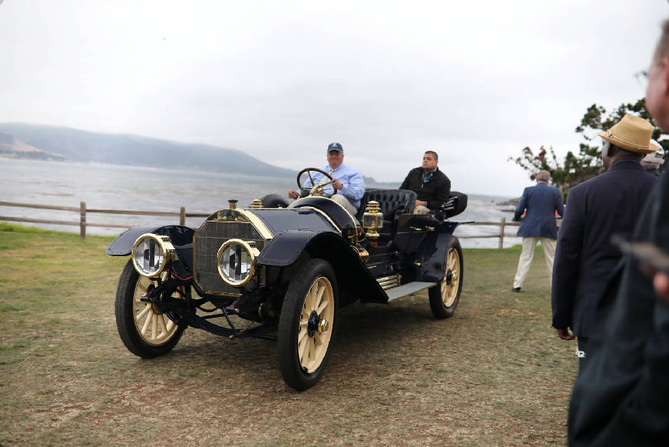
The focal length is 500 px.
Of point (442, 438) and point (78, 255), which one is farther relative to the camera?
point (78, 255)

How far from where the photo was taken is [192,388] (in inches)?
132

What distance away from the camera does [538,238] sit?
7297 millimetres

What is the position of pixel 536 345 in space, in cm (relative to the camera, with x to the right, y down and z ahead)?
(185, 112, 455)

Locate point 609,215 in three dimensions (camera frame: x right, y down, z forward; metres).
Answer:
(1.19, -0.04, 2.16)

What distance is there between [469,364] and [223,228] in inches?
87.3

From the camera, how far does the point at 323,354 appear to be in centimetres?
356

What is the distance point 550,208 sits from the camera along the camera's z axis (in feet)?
23.5

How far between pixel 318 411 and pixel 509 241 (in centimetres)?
3261

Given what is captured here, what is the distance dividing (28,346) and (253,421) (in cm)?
230

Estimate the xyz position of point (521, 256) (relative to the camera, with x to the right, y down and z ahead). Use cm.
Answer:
(273, 48, 727)

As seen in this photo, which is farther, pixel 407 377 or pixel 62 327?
pixel 62 327

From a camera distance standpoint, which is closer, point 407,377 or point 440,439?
point 440,439

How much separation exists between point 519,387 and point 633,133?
80.2 inches

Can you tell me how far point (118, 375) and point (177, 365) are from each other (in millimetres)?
434

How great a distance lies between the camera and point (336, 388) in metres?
3.45

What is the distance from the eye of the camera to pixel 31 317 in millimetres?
4879

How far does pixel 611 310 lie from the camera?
1.44m

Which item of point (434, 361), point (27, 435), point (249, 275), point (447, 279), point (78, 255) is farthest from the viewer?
point (78, 255)

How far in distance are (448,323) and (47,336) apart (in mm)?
3876

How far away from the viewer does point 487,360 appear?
4.10m

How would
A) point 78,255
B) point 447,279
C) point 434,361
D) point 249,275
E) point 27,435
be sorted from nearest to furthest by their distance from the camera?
point 27,435, point 249,275, point 434,361, point 447,279, point 78,255

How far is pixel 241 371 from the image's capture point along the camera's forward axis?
3736mm
